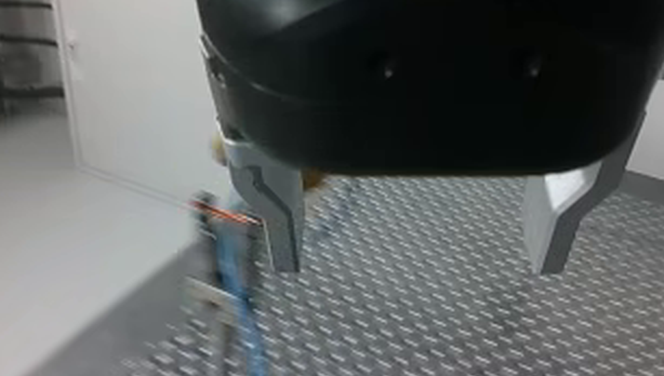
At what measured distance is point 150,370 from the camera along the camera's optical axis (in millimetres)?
429

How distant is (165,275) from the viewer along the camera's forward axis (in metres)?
0.512

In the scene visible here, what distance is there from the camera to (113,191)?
5.972 ft

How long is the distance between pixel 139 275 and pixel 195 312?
112.7 centimetres

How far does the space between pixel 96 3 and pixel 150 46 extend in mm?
161

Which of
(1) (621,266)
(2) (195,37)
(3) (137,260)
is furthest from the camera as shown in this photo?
(3) (137,260)

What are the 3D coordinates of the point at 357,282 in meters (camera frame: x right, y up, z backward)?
(0.021, -0.076, -0.524)

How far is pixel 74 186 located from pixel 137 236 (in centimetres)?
29.0

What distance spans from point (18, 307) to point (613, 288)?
4.218ft

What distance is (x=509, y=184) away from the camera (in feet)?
2.215

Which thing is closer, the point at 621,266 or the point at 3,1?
the point at 621,266

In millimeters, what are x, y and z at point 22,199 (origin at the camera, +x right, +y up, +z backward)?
(-798, -33, -1751)

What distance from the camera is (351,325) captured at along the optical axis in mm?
480

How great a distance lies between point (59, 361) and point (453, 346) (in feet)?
0.874

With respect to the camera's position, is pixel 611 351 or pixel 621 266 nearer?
pixel 611 351

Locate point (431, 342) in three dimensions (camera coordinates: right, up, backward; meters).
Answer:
(0.073, -0.113, -0.472)

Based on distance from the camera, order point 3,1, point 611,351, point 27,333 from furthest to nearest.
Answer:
point 3,1 > point 27,333 > point 611,351

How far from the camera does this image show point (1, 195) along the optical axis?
176.3cm

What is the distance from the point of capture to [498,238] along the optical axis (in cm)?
59.3

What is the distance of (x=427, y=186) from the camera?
0.659m

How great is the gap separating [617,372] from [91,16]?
1.473 metres

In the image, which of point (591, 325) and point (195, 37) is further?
point (195, 37)

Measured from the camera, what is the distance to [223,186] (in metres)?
1.665
